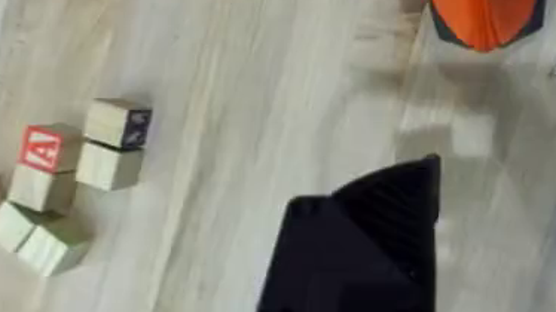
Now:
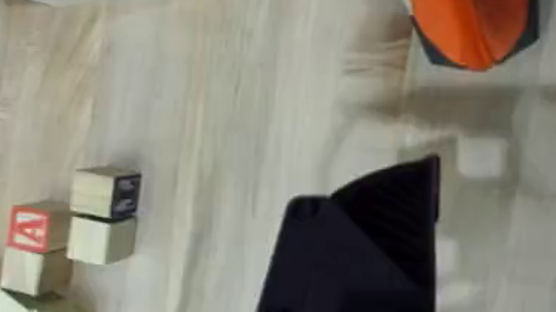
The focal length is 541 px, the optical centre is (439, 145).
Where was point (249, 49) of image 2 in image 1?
[268, 4]
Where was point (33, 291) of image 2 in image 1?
[39, 208]
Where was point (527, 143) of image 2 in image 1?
[518, 123]
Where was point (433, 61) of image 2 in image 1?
[441, 37]
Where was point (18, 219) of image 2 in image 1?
[32, 138]
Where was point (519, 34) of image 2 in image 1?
[525, 21]
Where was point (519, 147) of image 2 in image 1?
[510, 125]
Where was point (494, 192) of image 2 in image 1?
[481, 164]
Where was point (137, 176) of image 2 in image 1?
[149, 111]
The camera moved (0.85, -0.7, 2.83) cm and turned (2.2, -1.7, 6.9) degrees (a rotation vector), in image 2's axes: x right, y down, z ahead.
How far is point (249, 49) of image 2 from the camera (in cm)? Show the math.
In image 1: (268, 4)
Lens distortion: small
Without the rotation = (268, 4) rotated by (-2.2, 1.7, -6.9) degrees = (273, 47)
Parallax in x = 273 - 249 = 24 px
Pixels from centre = 273 - 439 = -166 px
Depth = (focal length * move right - pixels from centre * move ahead) / parallax = (541 * 0.85 - (-166) * 2.83) / 24 = (459.85 - (-469.78)) / 24 = 929.63 / 24 = 38.7 cm
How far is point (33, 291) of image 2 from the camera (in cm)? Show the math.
In image 1: (39, 208)
Lens distortion: small
Without the rotation = (39, 208) rotated by (-2.2, 1.7, -6.9) degrees = (72, 274)
Parallax in x = 72 - 33 = 39 px
Pixels from centre = 72 - 439 = -367 px
Depth = (focal length * move right - pixels from centre * move ahead) / parallax = (541 * 0.85 - (-367) * 2.83) / 39 = (459.85 - (-1038.61)) / 39 = 1498.46 / 39 = 38.4 cm
